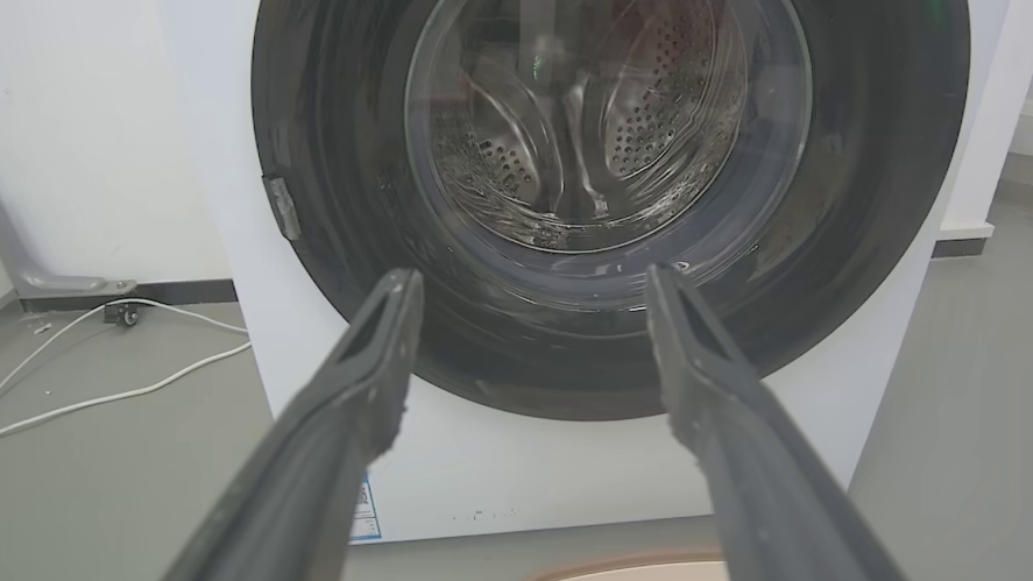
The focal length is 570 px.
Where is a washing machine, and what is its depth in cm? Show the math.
Position in the image: (566, 65)
Edge pixels: (209, 193), (945, 193)
Span in the image = 945 - 209 = 736 px
True span ≈ 54.8 cm
Distance from the camera = focal length × true span / span in the image = 570 × 54.8 / 736 = 42.4 cm
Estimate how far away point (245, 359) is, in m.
0.970
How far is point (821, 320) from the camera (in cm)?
46.4
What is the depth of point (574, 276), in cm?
52.3
